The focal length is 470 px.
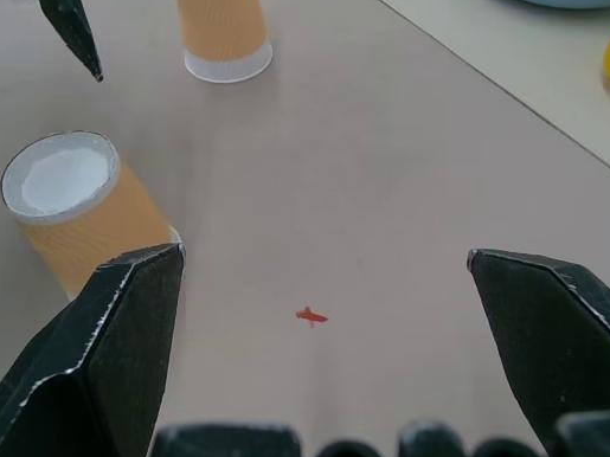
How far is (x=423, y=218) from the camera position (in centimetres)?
29.3

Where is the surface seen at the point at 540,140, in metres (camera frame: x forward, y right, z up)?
(0.331, 0.165, 0.062)

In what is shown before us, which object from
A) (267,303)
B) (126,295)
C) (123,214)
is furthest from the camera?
(267,303)

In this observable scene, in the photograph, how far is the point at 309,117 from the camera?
0.351 metres

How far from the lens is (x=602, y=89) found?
14.17 inches

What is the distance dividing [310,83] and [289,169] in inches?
3.69

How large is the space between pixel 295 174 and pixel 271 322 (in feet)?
0.355

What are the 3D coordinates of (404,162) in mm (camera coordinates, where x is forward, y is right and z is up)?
(322, 68, 45)

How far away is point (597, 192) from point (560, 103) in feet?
0.281

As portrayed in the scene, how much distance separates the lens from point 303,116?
1.154 ft

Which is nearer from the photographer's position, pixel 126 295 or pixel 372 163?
pixel 126 295

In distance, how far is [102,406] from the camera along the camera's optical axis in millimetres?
60

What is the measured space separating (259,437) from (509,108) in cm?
35.7

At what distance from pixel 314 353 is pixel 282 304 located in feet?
0.109

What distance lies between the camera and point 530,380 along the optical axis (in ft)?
0.266

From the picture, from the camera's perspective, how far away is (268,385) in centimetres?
23.5

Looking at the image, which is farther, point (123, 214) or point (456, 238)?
point (456, 238)

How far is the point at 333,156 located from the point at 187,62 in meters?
0.156

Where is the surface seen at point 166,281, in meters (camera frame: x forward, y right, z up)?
(0.088, -0.026, -0.010)

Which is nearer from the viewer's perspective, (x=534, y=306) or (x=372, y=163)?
(x=534, y=306)

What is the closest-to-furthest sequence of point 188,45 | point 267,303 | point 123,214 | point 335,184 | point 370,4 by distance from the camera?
point 123,214 → point 267,303 → point 335,184 → point 188,45 → point 370,4

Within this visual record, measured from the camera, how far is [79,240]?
0.217 m

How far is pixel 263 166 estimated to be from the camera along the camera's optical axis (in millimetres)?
323
